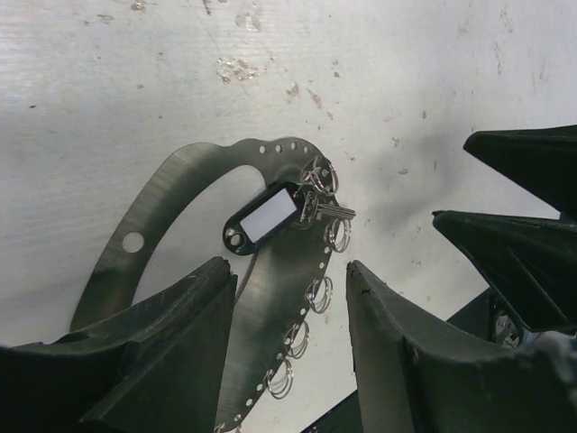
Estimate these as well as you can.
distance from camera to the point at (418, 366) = 5.3 cm.
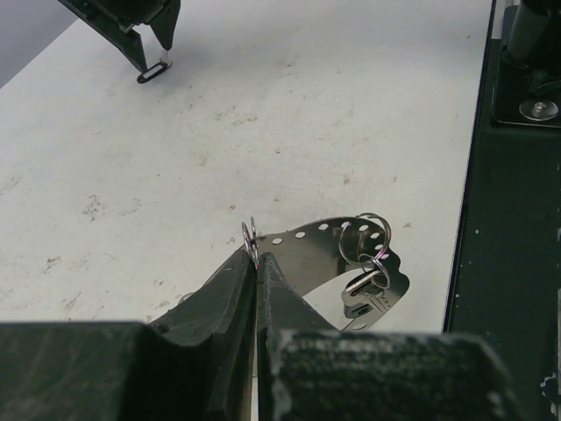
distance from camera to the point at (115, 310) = 31.7 cm.
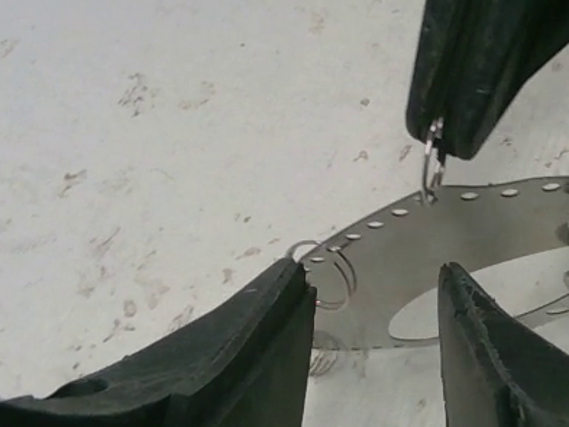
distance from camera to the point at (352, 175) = 33.7 cm.
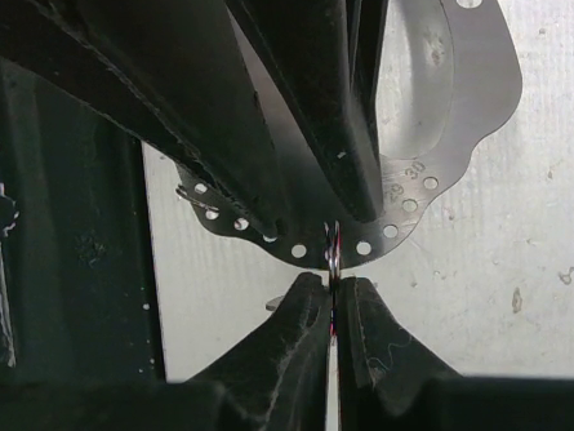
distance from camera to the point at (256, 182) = 12.5 cm.
